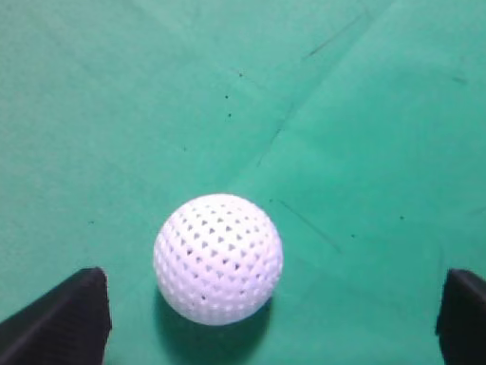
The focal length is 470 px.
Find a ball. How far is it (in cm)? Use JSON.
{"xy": [217, 258], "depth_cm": 12.3}
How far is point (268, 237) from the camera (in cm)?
13.3
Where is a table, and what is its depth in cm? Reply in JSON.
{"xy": [393, 113], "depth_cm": 18.4}
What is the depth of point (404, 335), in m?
0.175
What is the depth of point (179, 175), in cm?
17.4
